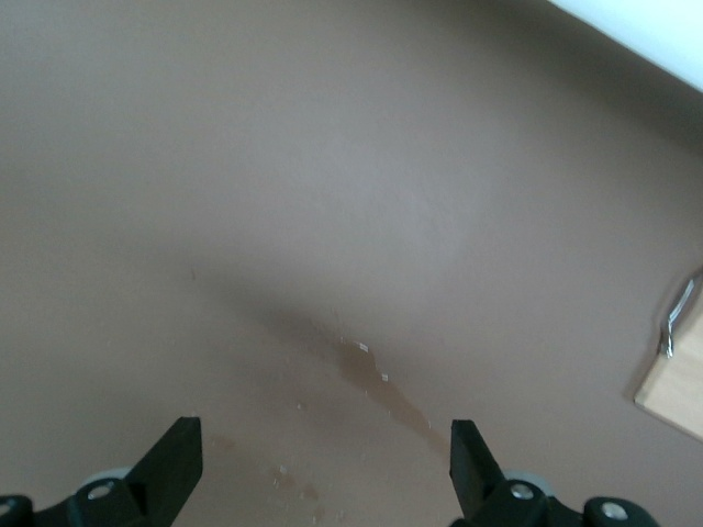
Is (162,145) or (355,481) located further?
(355,481)

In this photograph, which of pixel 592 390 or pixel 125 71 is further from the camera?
pixel 592 390

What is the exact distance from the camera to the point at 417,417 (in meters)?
0.462

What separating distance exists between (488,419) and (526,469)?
7.2cm

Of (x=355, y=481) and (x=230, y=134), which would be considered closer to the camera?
(x=230, y=134)

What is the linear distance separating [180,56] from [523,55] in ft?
1.149

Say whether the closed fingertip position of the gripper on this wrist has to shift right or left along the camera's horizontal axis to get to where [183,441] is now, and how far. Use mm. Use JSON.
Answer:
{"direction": "left", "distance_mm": 44}

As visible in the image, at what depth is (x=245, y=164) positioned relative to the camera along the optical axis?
1.440 feet

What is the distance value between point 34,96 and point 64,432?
1.167 ft

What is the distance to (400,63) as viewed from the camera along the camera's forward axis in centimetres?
43.3

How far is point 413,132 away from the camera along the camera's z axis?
43.8cm

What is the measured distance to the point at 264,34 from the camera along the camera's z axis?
0.429 metres

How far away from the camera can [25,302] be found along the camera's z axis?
1.470 ft

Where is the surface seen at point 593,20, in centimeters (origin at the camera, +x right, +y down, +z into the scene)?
(24.1, -25.0, 42.5)

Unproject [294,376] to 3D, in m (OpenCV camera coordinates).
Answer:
(-0.064, 0.116, 0.457)

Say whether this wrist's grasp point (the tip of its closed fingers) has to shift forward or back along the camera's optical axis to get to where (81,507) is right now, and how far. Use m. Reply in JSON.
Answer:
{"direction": "back", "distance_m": 0.066}

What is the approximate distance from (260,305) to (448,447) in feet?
0.841

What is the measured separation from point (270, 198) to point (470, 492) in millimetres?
368

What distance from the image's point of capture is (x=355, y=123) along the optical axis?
0.437m

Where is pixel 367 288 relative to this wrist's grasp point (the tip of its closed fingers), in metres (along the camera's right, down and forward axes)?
(0.024, -0.041, 0.286)

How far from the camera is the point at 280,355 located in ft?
1.493

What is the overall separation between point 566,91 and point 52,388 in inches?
24.75

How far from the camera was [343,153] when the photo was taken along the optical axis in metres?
0.439

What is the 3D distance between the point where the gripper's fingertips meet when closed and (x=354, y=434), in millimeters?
321

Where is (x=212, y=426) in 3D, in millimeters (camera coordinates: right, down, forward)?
(-155, 172, 461)
